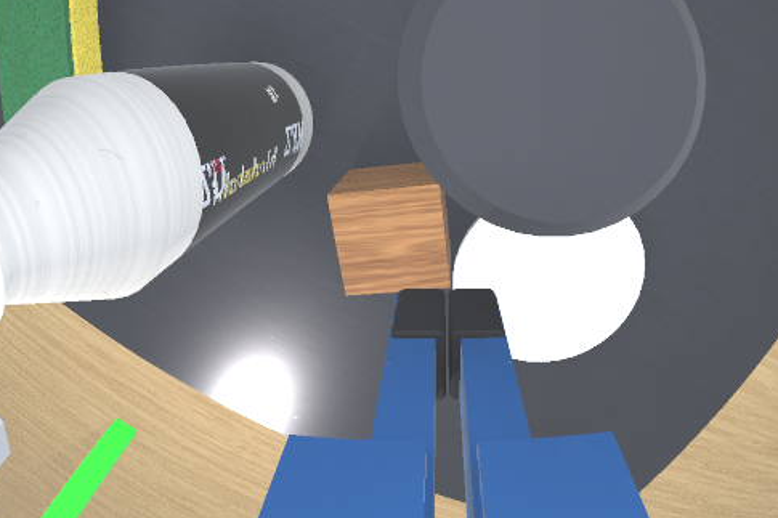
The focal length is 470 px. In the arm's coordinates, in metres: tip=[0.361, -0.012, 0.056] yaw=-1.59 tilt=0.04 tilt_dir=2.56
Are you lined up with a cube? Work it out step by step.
Cube: at (390, 230)
Where the gripper would land: (448, 193)
Gap right in the picture ≈ -0.022 m
Gap up in the picture ≈ -0.002 m
Picture right, in the arm's axes = (cos(yaw), sin(yaw)) = (cos(-1.59), sin(-1.59)) = (-0.019, -1.000)
Picture up, in the arm's axes = (-sin(yaw), cos(yaw)) = (1.000, -0.019)
Move = gap right * picture right + gap up * picture up = -0.022 * (-0.019, -1.000) + (-0.002) * (1.000, -0.019) = (-0.002, 0.022) m
Target = tip + move = (0.361, -0.012) + (-0.002, 0.022) = (0.359, 0.010) m
Distance to move = sqrt((-0.002)^2 + 0.022^2) = 0.022 m
Lined up (within 0.02 m)? 0.022 >= 0.02, so no
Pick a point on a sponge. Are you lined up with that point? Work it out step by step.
Sponge: at (45, 28)
Where the gripper would land: (448, 193)
Gap right in the picture ≈ -0.195 m
Gap up in the picture ≈ 0.094 m
Picture right, in the arm's axes = (cos(yaw), sin(yaw)) = (cos(-1.59), sin(-1.59)) = (-0.019, -1.000)
Picture up, in the arm's axes = (-sin(yaw), cos(yaw)) = (1.000, -0.019)
Move = gap right * picture right + gap up * picture up = -0.195 * (-0.019, -1.000) + 0.094 * (1.000, -0.019) = (0.098, 0.193) m
Target = tip + move = (0.361, -0.012) + (0.098, 0.193) = (0.459, 0.181) m
Distance to move = sqrt(0.098^2 + 0.193^2) = 0.216 m
Lined up (within 0.02 m)? 0.216 >= 0.02, so no
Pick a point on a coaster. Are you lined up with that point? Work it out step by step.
Coaster: at (554, 284)
Where the gripper would land: (448, 193)
Gap right in the picture ≈ 0.051 m
Gap up in the picture ≈ -0.045 m
Picture right, in the arm's axes = (cos(yaw), sin(yaw)) = (cos(-1.59), sin(-1.59)) = (-0.019, -1.000)
Picture up, in the arm's axes = (-sin(yaw), cos(yaw)) = (1.000, -0.019)
Move = gap right * picture right + gap up * picture up = 0.051 * (-0.019, -1.000) + (-0.045) * (1.000, -0.019) = (-0.046, -0.050) m
Target = tip + move = (0.361, -0.012) + (-0.046, -0.050) = (0.315, -0.062) m
Distance to move = sqrt((-0.046)^2 + (-0.050)^2) = 0.068 m
Lined up (within 0.02 m)? 0.068 >= 0.02, so no
